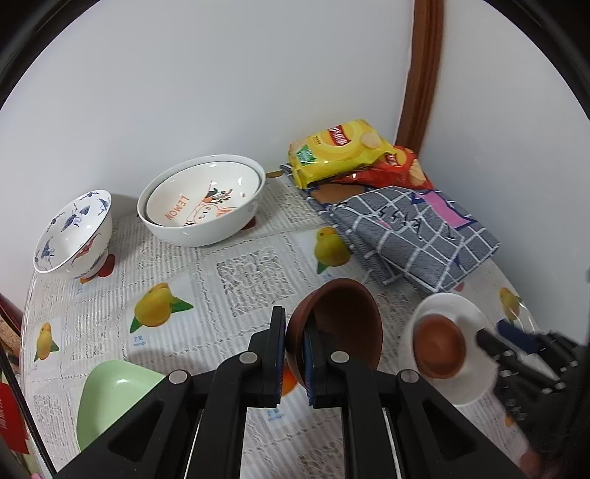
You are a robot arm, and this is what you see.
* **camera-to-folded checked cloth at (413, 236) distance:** 297 mm
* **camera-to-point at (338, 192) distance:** 388 mm
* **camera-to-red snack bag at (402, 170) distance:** 369 mm
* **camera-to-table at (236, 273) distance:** 278 mm
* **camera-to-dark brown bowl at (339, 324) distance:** 137 mm
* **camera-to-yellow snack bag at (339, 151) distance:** 349 mm
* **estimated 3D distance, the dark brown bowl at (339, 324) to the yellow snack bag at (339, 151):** 310 mm
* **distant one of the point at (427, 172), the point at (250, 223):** the point at (427, 172)
